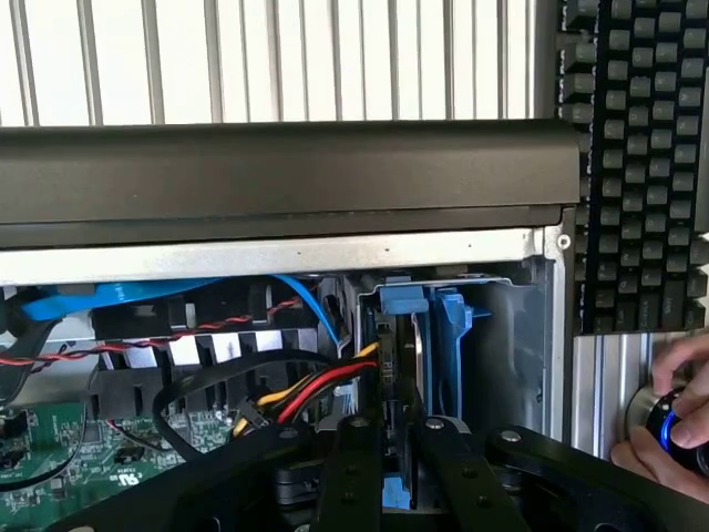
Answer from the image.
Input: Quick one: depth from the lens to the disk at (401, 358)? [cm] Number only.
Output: 16.8
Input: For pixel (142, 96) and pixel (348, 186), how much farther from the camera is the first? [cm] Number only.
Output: 15.3
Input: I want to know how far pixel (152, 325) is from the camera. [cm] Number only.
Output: 20.4
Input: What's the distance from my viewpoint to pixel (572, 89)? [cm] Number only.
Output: 28.5
